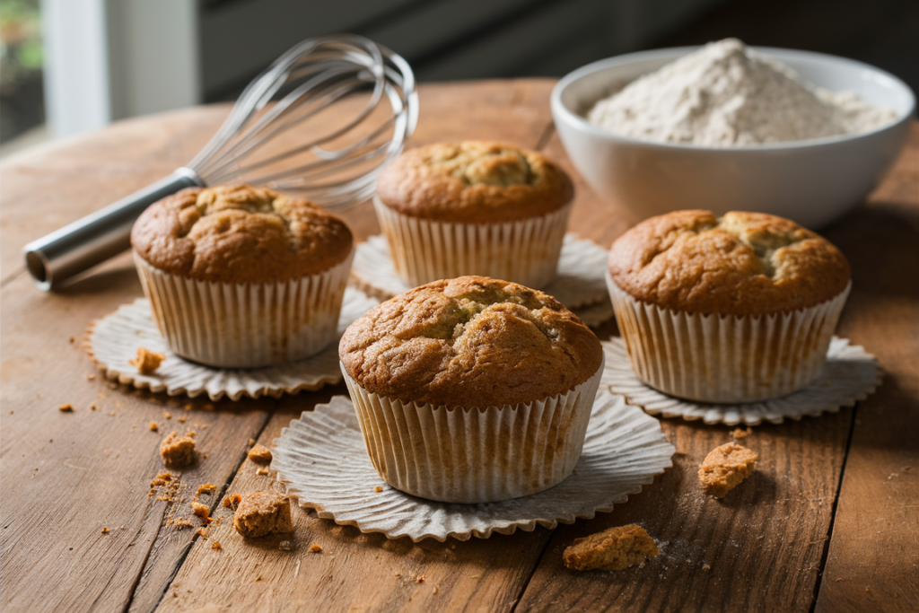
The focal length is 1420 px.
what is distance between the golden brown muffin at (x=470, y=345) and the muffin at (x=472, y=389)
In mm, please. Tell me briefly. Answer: approx 13 millimetres
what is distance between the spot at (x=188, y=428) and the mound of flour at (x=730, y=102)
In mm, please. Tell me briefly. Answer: approx 257 millimetres
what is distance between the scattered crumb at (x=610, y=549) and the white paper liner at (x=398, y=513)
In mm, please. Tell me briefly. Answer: approx 62 millimetres
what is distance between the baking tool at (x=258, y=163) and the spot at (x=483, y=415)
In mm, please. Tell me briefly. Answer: approx 231 millimetres
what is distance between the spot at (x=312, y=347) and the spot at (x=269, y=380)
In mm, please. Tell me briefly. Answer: approx 26 millimetres
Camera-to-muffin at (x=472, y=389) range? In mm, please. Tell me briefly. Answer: The camera is 391 millimetres from the muffin at (x=472, y=389).
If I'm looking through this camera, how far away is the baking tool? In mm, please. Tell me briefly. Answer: Roughly 587 millimetres from the viewpoint.
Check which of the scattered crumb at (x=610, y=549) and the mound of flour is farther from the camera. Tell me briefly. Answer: the mound of flour
